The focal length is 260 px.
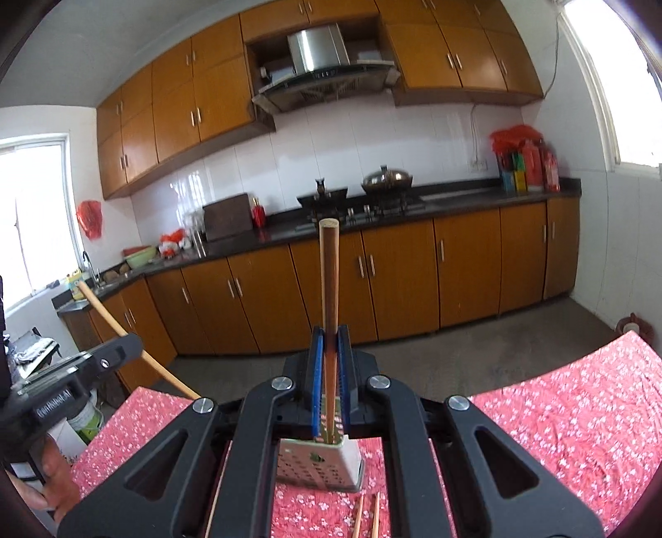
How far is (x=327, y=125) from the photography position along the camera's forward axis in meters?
1.635

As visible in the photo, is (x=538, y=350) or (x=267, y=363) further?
(x=267, y=363)

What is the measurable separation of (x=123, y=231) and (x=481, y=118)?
3.290 metres

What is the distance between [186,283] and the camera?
1481mm

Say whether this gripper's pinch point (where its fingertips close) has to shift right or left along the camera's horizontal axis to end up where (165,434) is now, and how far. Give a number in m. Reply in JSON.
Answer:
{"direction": "left", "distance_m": 0.048}

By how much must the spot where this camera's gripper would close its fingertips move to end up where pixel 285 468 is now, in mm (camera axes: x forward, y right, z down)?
(105, -55, 202)

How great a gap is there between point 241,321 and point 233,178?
1.098 m

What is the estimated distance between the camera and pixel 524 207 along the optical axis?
1.134m

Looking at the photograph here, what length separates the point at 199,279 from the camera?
57.42 inches

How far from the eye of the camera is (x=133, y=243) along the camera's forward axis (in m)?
1.976

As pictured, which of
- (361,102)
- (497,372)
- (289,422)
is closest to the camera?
(289,422)

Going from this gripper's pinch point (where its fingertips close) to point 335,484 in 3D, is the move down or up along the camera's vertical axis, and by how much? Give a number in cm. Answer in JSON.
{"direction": "down", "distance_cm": 23.0}

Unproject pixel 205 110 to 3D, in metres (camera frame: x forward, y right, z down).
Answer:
(1.301, -0.828, -1.049)

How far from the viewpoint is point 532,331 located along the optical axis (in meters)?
1.177

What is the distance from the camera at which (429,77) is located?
1138 millimetres

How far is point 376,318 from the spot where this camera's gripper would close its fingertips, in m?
1.367

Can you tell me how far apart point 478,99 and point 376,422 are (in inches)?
81.47

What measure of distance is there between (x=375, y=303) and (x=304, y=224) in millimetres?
624

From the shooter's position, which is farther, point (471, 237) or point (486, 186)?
point (486, 186)

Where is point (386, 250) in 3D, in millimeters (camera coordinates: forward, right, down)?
(1307, 291, -96)

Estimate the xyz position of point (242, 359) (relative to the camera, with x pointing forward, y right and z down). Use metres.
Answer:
(1.642, -0.620, 0.631)

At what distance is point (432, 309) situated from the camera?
1.401m

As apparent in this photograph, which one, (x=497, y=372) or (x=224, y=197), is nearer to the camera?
(x=497, y=372)

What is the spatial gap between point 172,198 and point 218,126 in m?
0.949

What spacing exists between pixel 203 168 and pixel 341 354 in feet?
7.177

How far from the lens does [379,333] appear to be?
148.3cm

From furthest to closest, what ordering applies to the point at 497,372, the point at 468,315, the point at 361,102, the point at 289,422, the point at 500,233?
the point at 361,102, the point at 468,315, the point at 500,233, the point at 497,372, the point at 289,422
